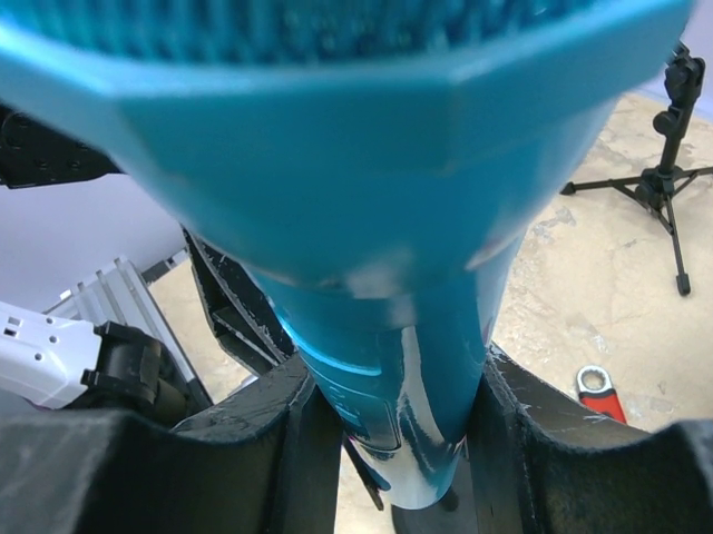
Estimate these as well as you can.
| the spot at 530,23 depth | 3.7cm. |
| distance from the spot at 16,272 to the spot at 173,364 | 27.3cm. |
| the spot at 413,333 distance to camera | 6.8cm. |
